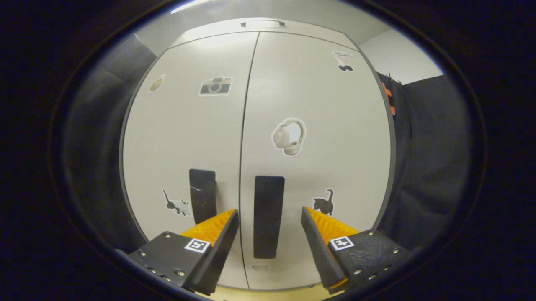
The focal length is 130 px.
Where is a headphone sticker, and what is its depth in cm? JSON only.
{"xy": [291, 146], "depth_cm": 17.5}
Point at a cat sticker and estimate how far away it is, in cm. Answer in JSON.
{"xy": [179, 206], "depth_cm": 16.4}
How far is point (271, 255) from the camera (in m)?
0.16
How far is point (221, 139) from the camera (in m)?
0.17
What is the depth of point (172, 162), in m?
0.17
